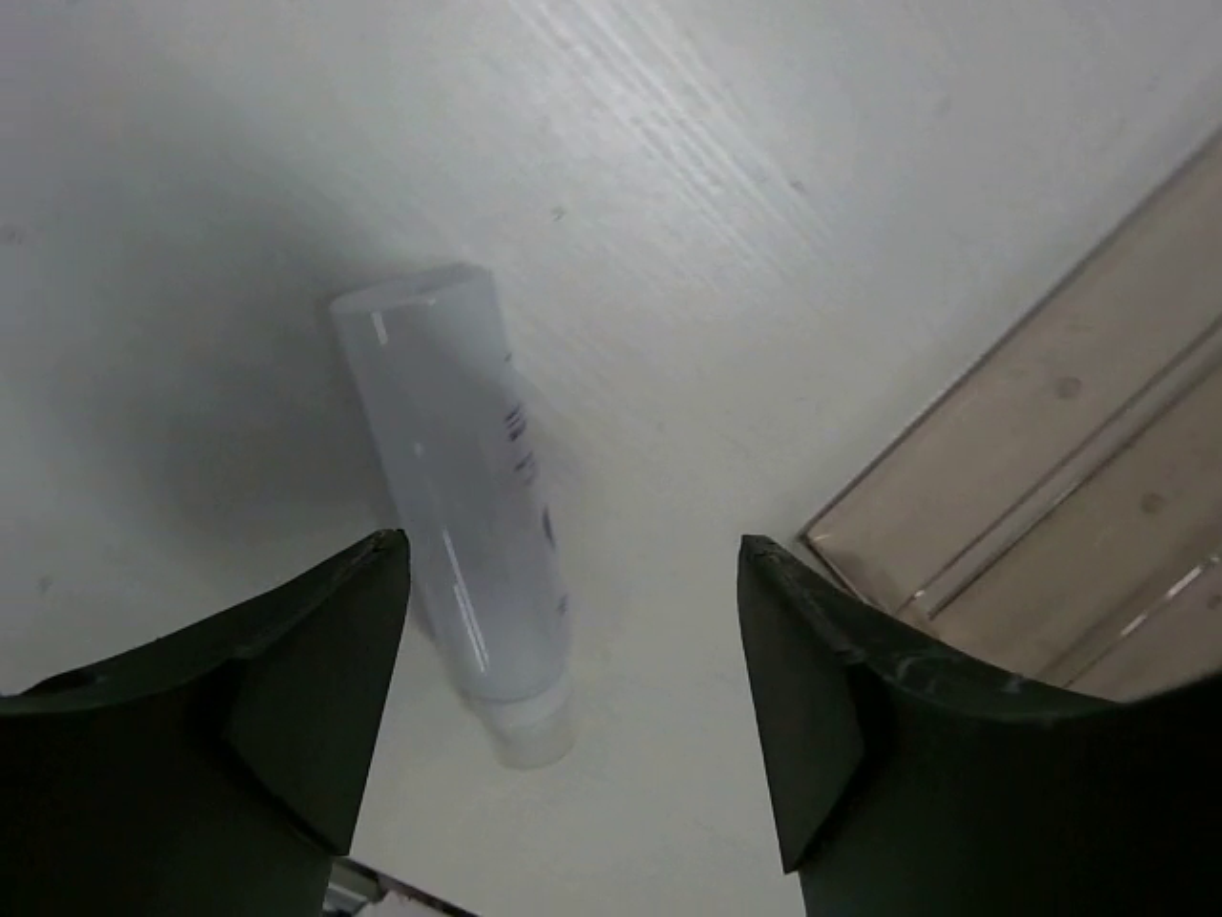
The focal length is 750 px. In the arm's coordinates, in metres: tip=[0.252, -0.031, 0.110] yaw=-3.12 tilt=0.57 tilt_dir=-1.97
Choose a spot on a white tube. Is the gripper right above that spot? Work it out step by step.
White tube: pixel (422, 339)
Spot straight below the gripper: (510, 426)
Error right in the picture: about -0.023 m
Error up in the picture: about 0.029 m
Picture right, in the arm's axes = (cos(yaw), sin(yaw)) = (cos(-3.12), sin(-3.12)) = (-1.000, -0.022)
Picture up, in the arm's axes = (-sin(yaw), cos(yaw)) = (0.022, -1.000)
Move = error right * picture right + error up * picture up = -0.023 * (-1.000, -0.022) + 0.029 * (0.022, -1.000) = (0.024, -0.028) m
Goal = tip + move = (0.252, -0.031) + (0.024, -0.028) = (0.276, -0.059) m
Length of the move = sqrt(0.024^2 + (-0.028)^2) = 0.037 m
Lined up (within 0.02 m)? 0.037 >= 0.02, so no
